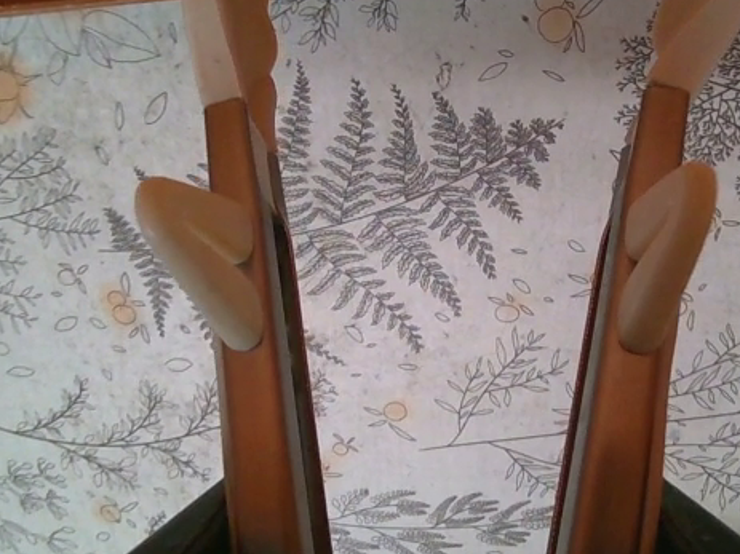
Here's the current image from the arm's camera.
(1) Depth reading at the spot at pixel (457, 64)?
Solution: approx. 18.5 centimetres
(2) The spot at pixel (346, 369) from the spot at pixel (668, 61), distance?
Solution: approx. 16.2 centimetres
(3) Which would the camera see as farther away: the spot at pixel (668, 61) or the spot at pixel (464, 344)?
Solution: the spot at pixel (464, 344)
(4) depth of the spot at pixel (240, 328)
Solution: approx. 7.7 centimetres
